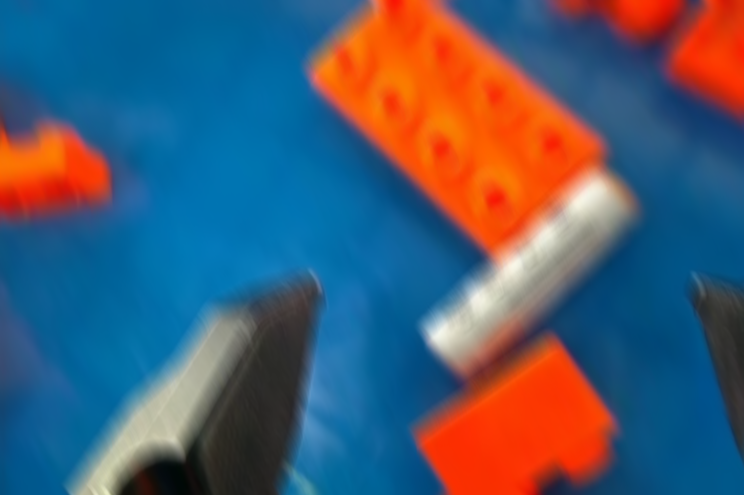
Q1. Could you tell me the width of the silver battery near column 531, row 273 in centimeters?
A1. That'd be about 1.4 cm.

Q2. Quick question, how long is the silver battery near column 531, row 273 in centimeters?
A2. I'd put the silver battery near column 531, row 273 at 5.3 cm.

